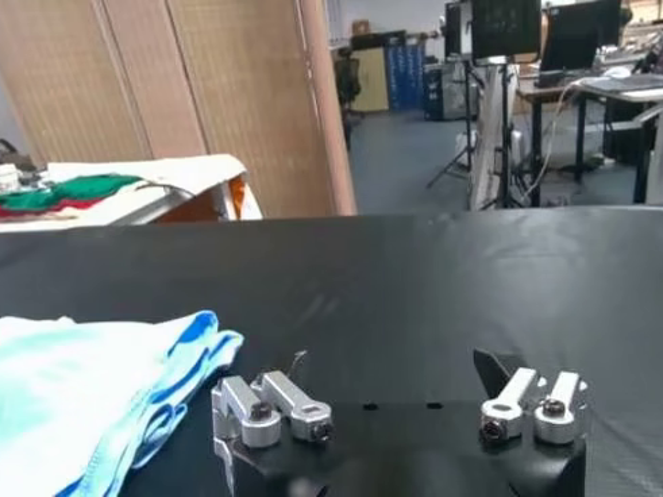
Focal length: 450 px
Query: Camera-to-point at (435,57) range?
Result: 5.84 metres.
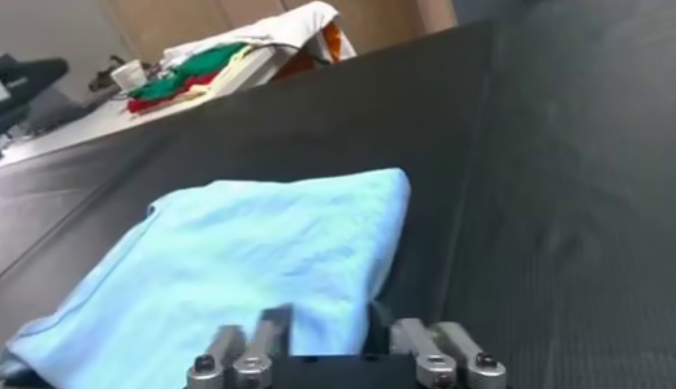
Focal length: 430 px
Query: Camera-to-point at (317,44) range?
Result: 1.19 metres.
